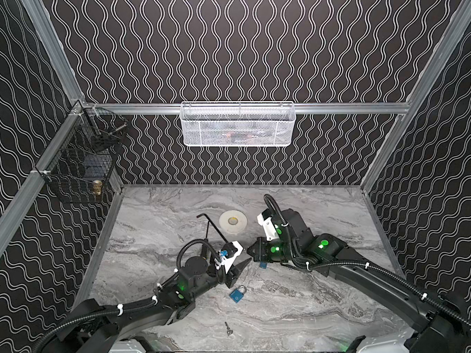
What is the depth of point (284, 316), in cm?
85.8
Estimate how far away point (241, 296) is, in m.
0.887
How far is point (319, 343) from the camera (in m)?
0.805
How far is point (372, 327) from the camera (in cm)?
83.6
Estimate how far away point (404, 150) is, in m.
0.997
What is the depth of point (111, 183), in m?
1.217
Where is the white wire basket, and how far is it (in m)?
(250, 125), 0.617 m
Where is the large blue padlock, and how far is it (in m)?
(238, 294), 0.889 m
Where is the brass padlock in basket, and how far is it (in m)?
(97, 183), 0.823 m
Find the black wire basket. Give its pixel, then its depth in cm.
(81, 170), 95.2 cm
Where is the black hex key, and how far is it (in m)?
(203, 214), 1.117 m
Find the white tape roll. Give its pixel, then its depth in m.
(233, 222), 1.088 m
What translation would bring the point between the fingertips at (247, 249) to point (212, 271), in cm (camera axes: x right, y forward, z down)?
-9.9, -7.5, 5.1
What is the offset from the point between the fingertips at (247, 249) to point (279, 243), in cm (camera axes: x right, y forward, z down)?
7.2, -12.1, -2.9
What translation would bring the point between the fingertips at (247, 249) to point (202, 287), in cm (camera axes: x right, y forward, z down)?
-12.3, -9.5, 8.9
